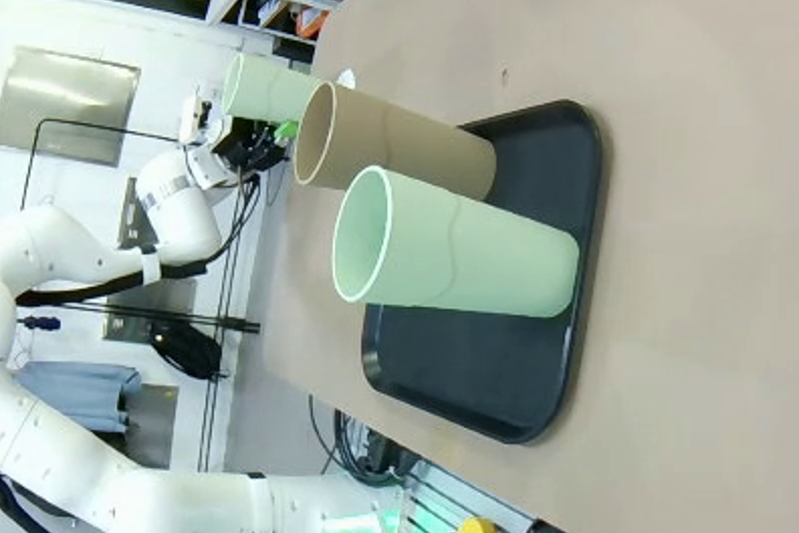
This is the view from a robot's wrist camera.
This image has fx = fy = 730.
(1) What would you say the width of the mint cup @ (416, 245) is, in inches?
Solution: 2.8 inches.
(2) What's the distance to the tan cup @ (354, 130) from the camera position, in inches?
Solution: 20.9 inches.
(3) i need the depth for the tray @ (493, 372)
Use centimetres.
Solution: 59.3 centimetres.
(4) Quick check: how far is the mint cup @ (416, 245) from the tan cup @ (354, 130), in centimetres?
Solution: 16.0 centimetres.
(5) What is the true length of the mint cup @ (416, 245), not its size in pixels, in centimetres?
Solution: 16.9 centimetres.
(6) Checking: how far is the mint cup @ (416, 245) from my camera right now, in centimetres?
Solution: 42.9 centimetres.
